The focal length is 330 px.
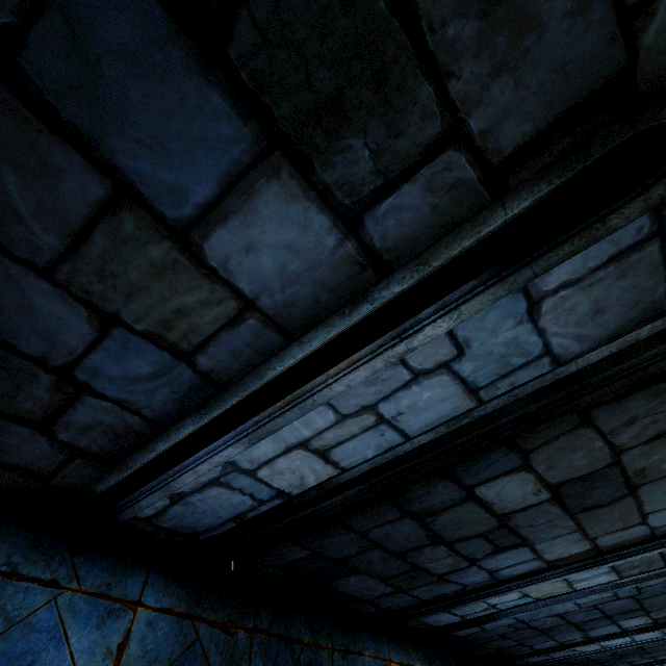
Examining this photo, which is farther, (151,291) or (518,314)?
(518,314)

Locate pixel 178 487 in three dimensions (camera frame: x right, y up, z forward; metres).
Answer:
(-0.95, -0.95, 2.04)

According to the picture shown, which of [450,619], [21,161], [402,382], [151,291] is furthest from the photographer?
[450,619]

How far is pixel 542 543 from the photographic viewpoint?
2928 mm

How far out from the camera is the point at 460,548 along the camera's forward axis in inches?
114

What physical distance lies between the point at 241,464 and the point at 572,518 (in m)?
2.64

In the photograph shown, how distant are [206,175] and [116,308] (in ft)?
2.17

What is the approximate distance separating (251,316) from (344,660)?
3.96m

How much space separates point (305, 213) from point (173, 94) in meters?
0.48

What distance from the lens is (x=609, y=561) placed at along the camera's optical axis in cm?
328

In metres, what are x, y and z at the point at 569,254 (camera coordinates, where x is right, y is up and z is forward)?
(0.89, 0.30, 1.26)

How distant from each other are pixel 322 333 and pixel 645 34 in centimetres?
131

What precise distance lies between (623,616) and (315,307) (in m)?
6.58

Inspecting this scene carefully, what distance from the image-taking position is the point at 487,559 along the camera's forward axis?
3.05 meters

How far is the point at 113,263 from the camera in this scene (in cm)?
119

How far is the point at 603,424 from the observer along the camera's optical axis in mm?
1932

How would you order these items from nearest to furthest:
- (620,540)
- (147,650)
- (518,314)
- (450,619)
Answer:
(518,314) < (147,650) < (620,540) < (450,619)

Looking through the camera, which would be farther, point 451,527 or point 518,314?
point 451,527

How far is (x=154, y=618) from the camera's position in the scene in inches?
90.7

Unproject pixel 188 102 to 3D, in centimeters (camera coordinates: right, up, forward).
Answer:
(-40, 64, 93)

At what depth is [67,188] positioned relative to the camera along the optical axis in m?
1.04

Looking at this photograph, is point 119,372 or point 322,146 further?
point 119,372

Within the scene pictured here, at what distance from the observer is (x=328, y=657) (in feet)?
10.6
